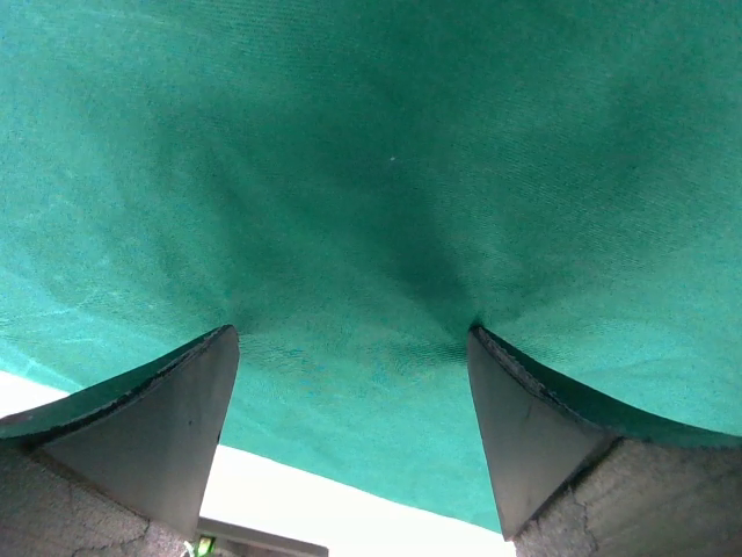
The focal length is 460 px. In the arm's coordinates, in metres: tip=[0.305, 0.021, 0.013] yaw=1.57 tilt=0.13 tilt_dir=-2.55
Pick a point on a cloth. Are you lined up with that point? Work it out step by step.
Cloth: at (349, 180)
Spot straight below the gripper: (353, 332)
Offset right in the picture ≈ 0.001 m
Offset up in the picture ≈ 0.059 m
Picture right, in the arm's axes = (cos(yaw), sin(yaw)) = (cos(1.57), sin(1.57)) = (0.001, 1.000)
Picture up, in the arm's axes = (-sin(yaw), cos(yaw)) = (-1.000, 0.001)
Move = offset right × picture right + offset up × picture up = 0.001 × (0.001, 1.000) + 0.059 × (-1.000, 0.001) = (-0.059, 0.001) m
New position = tip + move = (0.305, 0.021) + (-0.059, 0.001) = (0.246, 0.022) m
Distance to move = √((-0.059)² + 0.001²) = 0.059 m
Lined up (within 0.02 m)? 0.059 ≥ 0.02, so no
